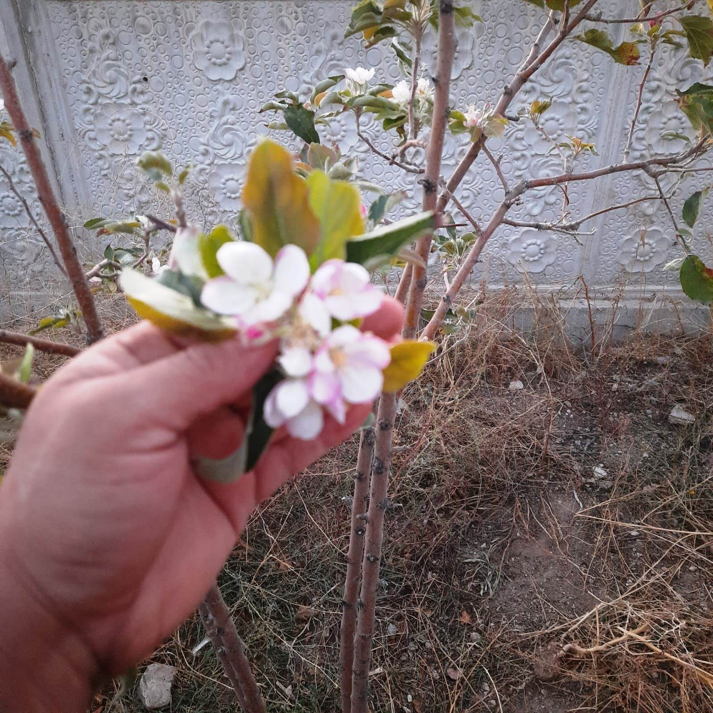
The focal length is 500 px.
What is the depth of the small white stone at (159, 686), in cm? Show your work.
Edges: (157, 663), (157, 709)
True size ≈ 9.3 cm
Size in the image = 709 - 663 = 46 px
Distance = focal length * true size / size in the image = 500 * 9.3 / 46 = 101.1 cm
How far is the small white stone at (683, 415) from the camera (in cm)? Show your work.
Edges: (668, 416), (695, 416)
True size ≈ 8.5 cm
Size in the image = 695 - 668 = 27 px
Distance = focal length * true size / size in the image = 500 * 8.5 / 27 = 157.4 cm
